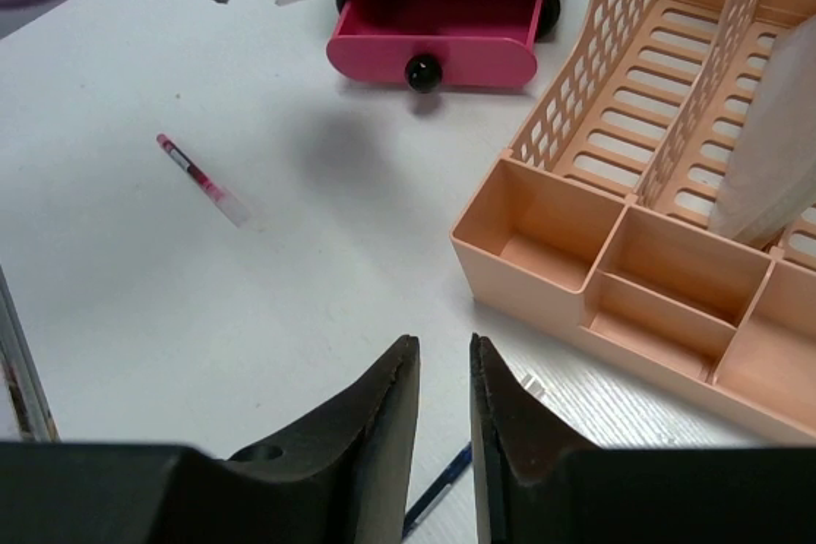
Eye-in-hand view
The remaining forward travel before the fingers are even with the round black knob at (x=424, y=69) is 0.336 meters.
The horizontal offset in the image from the tool tip to the organizer at (x=800, y=337) is 0.201 meters to the right.
The organizer at (x=800, y=337) lies ahead of the gripper tips, along the gripper axis, by 0.108 meters.
The left/right displacement of the round black knob at (x=424, y=69) relative to the tool tip is 0.030 meters to the left.
